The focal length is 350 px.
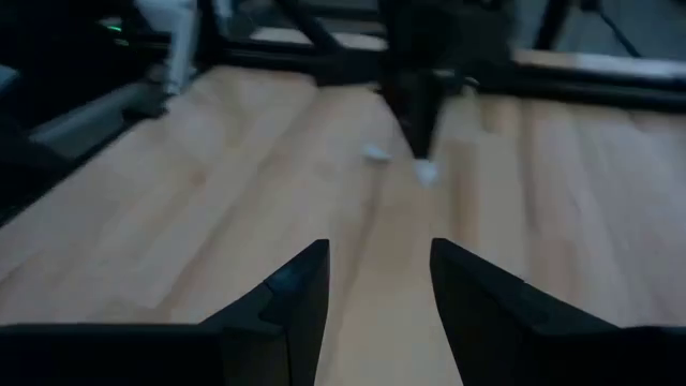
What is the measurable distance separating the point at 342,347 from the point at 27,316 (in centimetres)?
23.5

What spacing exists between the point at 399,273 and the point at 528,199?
161 millimetres

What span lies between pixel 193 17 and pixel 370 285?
18.93 inches

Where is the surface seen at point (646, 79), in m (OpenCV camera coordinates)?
(0.421, -0.160, 0.480)

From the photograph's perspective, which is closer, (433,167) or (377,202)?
(377,202)

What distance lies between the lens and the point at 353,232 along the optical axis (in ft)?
1.028

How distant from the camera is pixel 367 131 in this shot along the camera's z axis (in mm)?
431

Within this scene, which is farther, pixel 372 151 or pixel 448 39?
pixel 372 151

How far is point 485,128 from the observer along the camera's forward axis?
43.3 cm

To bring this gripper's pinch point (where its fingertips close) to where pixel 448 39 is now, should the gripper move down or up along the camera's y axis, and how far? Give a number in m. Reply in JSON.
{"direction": "up", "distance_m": 0.144}

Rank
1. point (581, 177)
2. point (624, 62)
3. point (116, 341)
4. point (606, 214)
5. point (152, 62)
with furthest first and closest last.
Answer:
point (152, 62) → point (624, 62) → point (581, 177) → point (606, 214) → point (116, 341)

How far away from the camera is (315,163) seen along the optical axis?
0.386 metres

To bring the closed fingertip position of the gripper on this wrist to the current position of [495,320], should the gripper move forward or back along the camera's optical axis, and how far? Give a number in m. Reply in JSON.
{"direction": "back", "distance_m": 0.041}

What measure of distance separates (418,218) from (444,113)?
0.650 feet

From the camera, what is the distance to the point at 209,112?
470 mm

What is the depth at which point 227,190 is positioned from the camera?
0.356 meters

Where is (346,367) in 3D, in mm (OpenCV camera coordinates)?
(0, 114, 228)

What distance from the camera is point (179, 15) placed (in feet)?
1.684

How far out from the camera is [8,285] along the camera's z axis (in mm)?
276

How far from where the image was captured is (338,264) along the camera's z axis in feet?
0.945

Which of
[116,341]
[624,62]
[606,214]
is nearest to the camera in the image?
[116,341]

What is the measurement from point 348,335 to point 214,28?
516mm

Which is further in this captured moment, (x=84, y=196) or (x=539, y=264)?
(x=84, y=196)

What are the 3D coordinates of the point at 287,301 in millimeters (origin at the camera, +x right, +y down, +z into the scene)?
(-11, 20, 66)

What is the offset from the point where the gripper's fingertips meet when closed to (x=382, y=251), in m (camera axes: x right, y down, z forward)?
(0.020, 0.030, 0.188)

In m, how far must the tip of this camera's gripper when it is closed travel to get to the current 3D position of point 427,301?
0.172

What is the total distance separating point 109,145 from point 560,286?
49.6 centimetres
